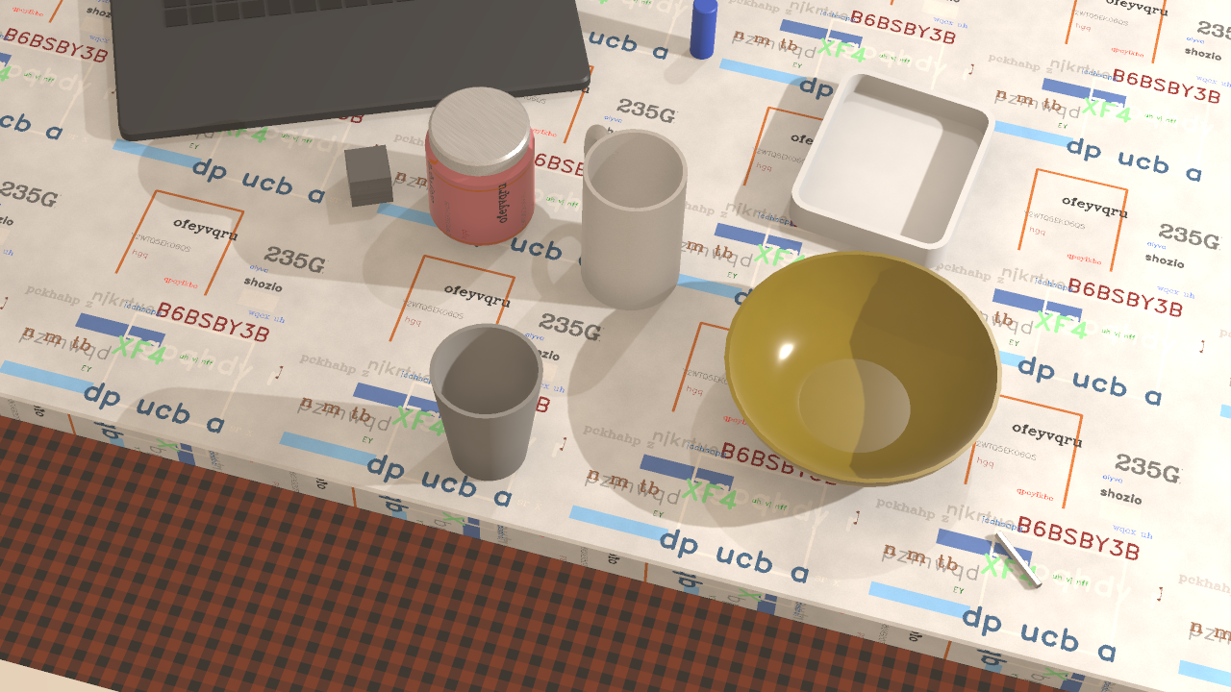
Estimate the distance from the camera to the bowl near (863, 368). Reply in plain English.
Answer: About 1.62 metres from the camera.
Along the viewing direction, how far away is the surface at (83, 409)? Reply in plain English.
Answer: The surface at (83, 409) sits about 1.59 metres away.
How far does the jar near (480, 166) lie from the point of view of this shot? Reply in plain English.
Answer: I'd estimate 1.60 metres.
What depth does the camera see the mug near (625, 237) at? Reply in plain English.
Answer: Roughly 1.58 metres.
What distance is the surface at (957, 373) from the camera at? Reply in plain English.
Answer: It's roughly 1.60 metres from the lens.
